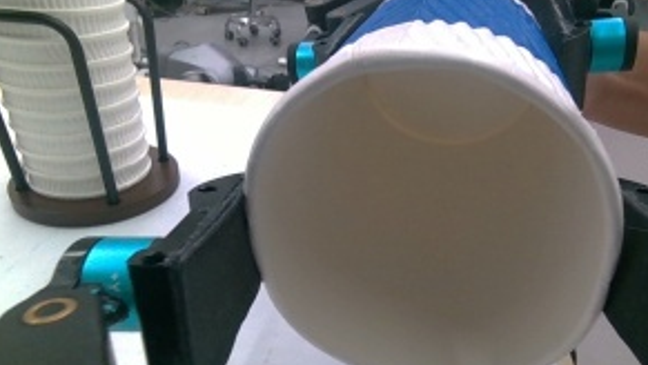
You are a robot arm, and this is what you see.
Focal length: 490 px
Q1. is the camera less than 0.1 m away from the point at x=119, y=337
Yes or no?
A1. No

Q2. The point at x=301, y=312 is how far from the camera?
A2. Approximately 9.9 cm

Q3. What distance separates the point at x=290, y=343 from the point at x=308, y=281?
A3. Approximately 15.4 cm

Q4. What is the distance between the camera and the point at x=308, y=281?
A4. Approximately 9.9 cm

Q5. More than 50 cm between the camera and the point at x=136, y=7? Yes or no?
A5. No

